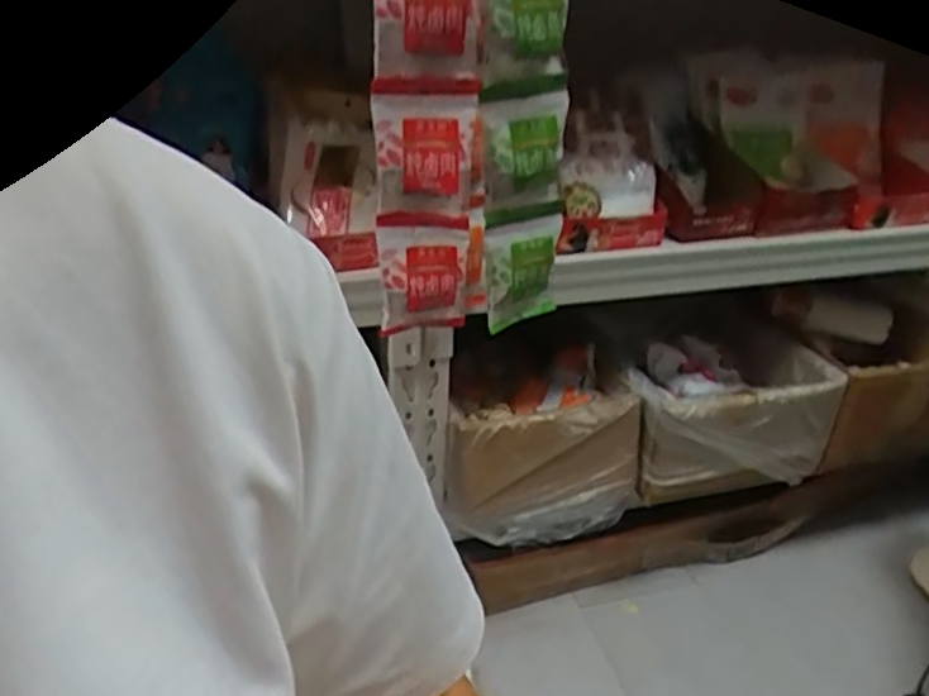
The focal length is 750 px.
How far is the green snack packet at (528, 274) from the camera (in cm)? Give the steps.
Edge pixels: (560, 213), (491, 334)
Real size ≈ 14.7 cm
Size in the image = sqrt((560 - 491)^2 + (334 - 213)^2) = 139 px
Distance from the camera = focal length * real size / size in the image = 750 * 14.7 / 139 = 79.3 cm
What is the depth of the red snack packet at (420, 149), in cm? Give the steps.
Edge pixels: (428, 78), (429, 222)
Real size ≈ 13.1 cm
Size in the image = sqrt((429 - 428)^2 + (222 - 78)^2) = 144 px
Distance from the camera = focal length * real size / size in the image = 750 * 13.1 / 144 = 68.2 cm
